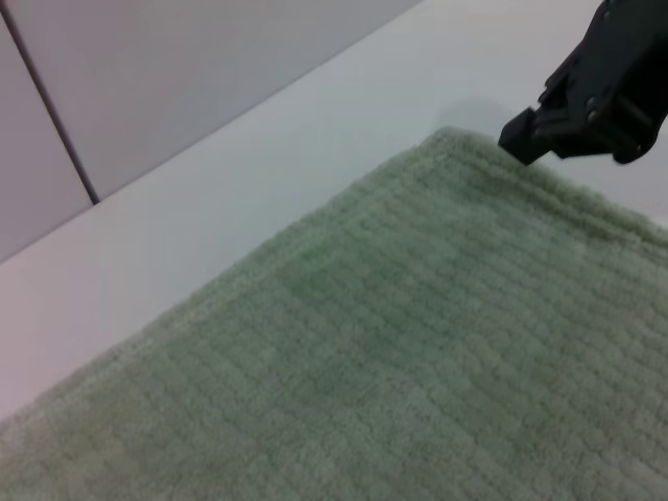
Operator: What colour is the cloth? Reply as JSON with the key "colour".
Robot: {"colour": "green"}
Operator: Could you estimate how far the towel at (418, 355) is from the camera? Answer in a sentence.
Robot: In this image, the depth of the towel at (418, 355) is roughly 27.7 centimeters.
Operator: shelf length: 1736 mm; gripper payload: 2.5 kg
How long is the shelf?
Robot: 1736 mm.
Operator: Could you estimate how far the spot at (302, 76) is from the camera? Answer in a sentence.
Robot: Seen from the camera, the spot at (302, 76) lies at a depth of 45.0 centimeters.
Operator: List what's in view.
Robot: A ribbed green cloth, a white surface, a pale panel with a dark seam, and part of a black gripper.
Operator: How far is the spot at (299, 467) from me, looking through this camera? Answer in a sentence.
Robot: The spot at (299, 467) appears at a camera distance of 24.6 centimeters.
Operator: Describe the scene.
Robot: A soft, ribbed green cloth lies spread over a smooth white surface, filling much of the view. Part of a black gripper reaches in at the upper right, near a corner of the cloth. A pale panel with a dark seam is at the upper left.
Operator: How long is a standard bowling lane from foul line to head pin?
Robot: It is 60 feet, or about 18.3 metres, from the foul line to the head pin.
